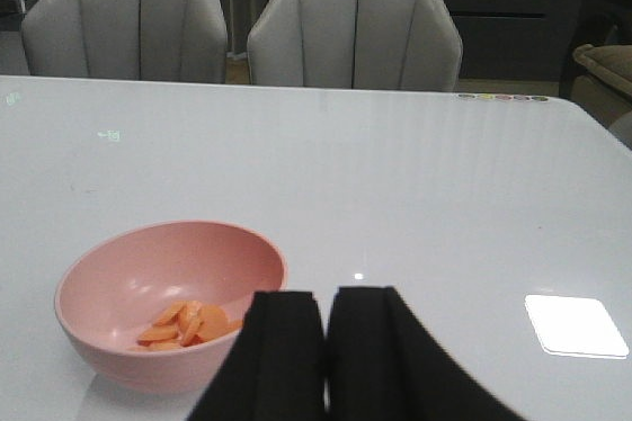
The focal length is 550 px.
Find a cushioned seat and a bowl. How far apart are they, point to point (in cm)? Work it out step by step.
Cushioned seat: at (131, 15), depth ≈ 134.8 cm
Bowl: at (110, 294), depth ≈ 37.5 cm
Offset across the image ≈ 56.2 cm
Depth offset = 134.8 - 37.5 = 97.3 cm
Distance = √(offset across the image² + depth offset²) = √(56.2² + 97.3²) = 112.4 cm
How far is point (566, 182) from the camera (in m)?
0.616
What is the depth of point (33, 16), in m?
1.264
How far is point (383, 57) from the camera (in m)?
1.271
